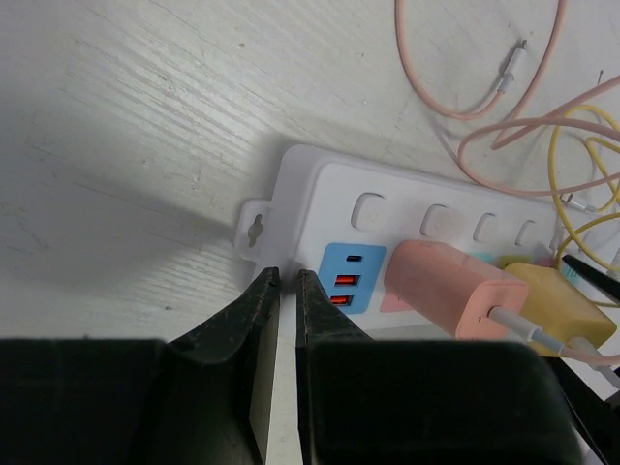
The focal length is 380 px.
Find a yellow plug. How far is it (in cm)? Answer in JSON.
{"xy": [556, 307], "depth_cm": 18.5}
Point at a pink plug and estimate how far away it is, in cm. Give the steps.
Position in the image: (452, 288)
Opposite edges: (390, 261), (490, 309)
Apparent span = √((490 - 390)² + (309 - 261)²) = 111 px
True span ≈ 4.5 cm
Depth = focal length · true span / apparent span = 380 · 4.5 / 111 = 15.4 cm
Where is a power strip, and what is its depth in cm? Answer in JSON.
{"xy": [336, 217], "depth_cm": 15.0}
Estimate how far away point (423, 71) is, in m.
0.182
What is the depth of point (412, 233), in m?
0.176
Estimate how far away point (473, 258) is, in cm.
17.0
